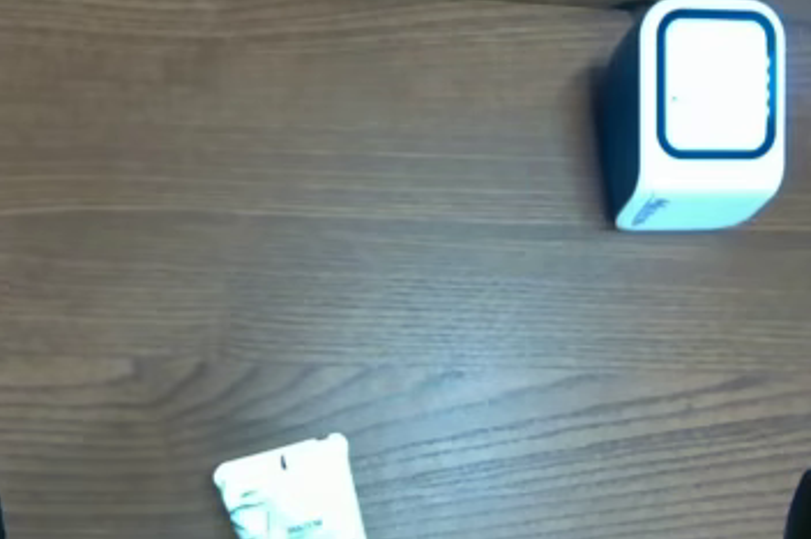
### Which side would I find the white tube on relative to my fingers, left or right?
left

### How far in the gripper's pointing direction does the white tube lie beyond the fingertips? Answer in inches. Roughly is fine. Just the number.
8

